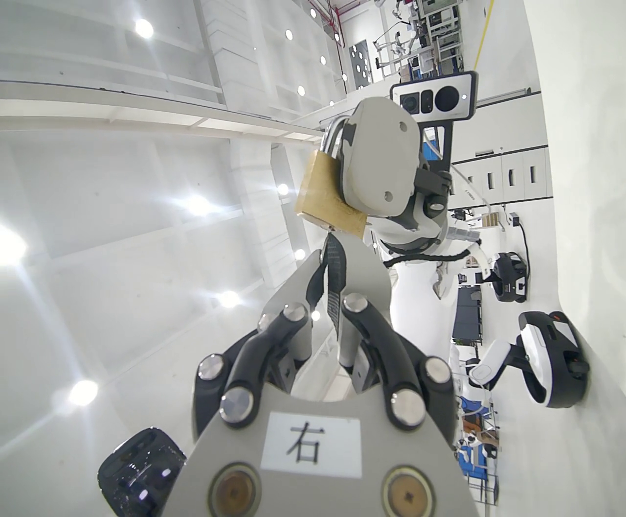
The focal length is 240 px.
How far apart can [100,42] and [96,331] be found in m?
2.973

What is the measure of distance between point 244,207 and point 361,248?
145.83 inches

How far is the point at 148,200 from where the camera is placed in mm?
2614

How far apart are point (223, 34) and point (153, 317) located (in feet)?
13.296

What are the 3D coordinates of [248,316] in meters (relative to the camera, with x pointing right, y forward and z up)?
(-1.060, 3.552, -1.068)

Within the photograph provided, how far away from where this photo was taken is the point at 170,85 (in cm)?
276.1

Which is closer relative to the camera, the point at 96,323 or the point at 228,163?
the point at 96,323

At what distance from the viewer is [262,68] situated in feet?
12.822

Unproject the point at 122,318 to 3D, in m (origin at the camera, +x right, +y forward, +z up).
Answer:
(-2.115, 2.373, -0.781)

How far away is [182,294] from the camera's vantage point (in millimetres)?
2899

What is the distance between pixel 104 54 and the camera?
84.59 inches

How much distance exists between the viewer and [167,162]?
278.0cm

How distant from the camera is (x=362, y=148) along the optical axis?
0.109m

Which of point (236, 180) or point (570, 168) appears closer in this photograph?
point (570, 168)

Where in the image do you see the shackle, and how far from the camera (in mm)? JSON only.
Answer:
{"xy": [332, 136], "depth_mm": 112}

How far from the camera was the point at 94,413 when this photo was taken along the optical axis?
2079 millimetres

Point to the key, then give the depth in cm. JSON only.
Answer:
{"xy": [332, 230], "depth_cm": 11.9}

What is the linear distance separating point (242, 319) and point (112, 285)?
170.2cm

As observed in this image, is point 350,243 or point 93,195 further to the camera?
point 93,195
